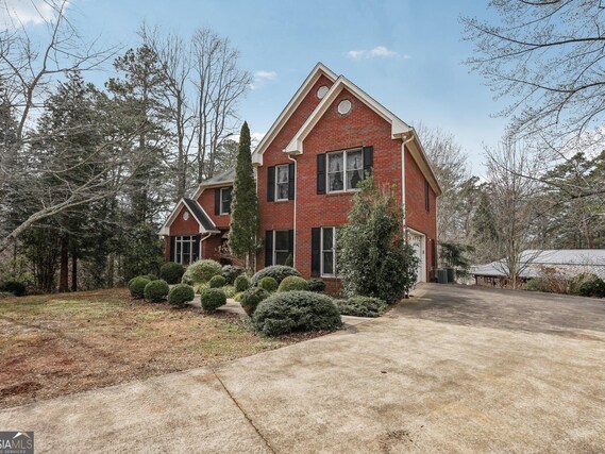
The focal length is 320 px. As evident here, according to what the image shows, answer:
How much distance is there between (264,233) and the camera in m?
14.5

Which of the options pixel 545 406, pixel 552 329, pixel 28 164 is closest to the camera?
pixel 545 406

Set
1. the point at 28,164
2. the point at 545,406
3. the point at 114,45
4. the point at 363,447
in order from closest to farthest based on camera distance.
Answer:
the point at 363,447, the point at 545,406, the point at 114,45, the point at 28,164

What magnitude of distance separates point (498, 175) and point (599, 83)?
33.5 feet

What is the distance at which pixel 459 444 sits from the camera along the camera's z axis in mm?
2475

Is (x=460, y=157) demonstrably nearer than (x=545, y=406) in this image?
No

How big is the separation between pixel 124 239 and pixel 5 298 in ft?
22.3

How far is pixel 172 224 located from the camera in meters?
18.7

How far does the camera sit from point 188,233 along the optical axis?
17874 millimetres

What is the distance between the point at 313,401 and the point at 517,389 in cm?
229

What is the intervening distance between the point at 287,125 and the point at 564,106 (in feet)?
33.4

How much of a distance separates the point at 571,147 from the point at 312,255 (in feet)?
27.6

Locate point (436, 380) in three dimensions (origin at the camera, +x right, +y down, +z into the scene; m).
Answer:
(1.58, 1.80, 3.73)

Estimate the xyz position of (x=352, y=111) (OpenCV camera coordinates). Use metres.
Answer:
(1.94, -4.50, 12.28)

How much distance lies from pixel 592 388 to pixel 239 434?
393 centimetres

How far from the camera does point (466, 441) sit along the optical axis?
8.26 ft

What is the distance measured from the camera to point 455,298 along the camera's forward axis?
1040cm

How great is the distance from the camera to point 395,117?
11.3 metres

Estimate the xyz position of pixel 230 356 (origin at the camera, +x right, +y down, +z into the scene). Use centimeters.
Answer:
(-109, 196, 482)

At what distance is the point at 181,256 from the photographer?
18.4m

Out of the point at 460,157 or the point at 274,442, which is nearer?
the point at 274,442

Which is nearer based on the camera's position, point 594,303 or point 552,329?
point 552,329

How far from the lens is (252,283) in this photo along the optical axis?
11.4m
